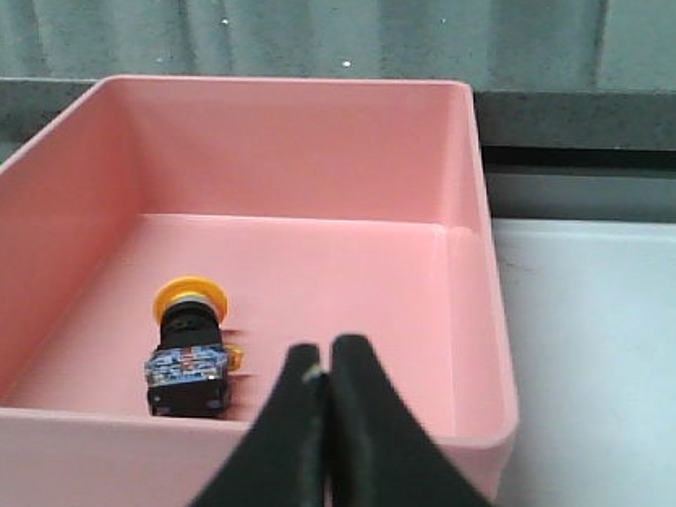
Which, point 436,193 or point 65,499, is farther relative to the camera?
point 436,193

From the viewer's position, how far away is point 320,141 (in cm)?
52.0

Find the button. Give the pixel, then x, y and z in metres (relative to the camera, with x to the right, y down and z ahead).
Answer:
(188, 347), at (-0.070, 0.044, 0.381)

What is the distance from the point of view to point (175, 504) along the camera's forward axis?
0.254 metres

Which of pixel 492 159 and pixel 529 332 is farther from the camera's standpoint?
pixel 492 159

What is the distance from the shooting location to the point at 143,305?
0.461 metres

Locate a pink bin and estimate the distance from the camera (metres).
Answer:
(55, 248), 0.440 metres

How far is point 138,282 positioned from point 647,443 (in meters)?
0.288

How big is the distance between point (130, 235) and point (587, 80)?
0.319 meters

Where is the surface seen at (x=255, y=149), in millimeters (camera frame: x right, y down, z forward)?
(-55, -69, 527)

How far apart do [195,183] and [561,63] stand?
0.881ft

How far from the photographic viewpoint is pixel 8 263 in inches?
15.49

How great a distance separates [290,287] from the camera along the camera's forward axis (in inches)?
18.79

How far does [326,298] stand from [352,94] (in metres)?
0.134

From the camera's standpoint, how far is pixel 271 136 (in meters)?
0.522

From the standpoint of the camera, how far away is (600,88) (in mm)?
508

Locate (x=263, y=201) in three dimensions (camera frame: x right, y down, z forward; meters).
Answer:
(-0.051, -0.036, 0.546)

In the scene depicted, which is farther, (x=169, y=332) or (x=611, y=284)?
(x=611, y=284)

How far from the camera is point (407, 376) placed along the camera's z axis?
407 millimetres
